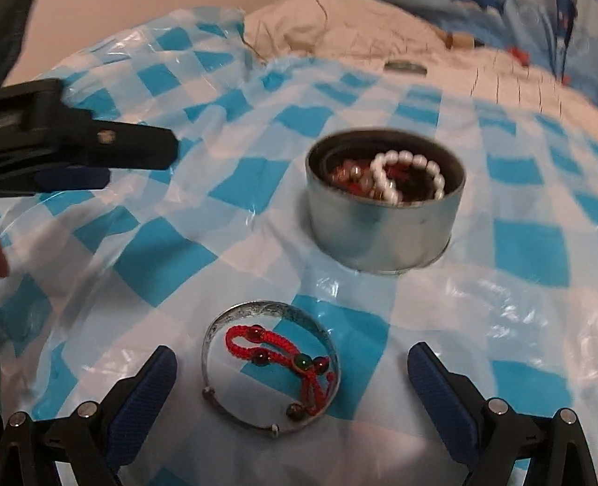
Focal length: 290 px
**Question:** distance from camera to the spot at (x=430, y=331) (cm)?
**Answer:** 12.6 cm

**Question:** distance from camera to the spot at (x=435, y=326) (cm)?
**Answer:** 12.8 cm

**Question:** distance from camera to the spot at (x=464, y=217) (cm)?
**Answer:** 17.8 cm

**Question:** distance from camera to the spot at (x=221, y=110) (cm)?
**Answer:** 29.7 cm

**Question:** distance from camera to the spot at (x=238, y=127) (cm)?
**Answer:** 29.9 cm

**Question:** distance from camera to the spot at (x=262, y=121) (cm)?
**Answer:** 29.6 cm

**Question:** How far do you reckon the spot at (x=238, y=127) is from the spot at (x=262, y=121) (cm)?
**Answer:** 2.7 cm

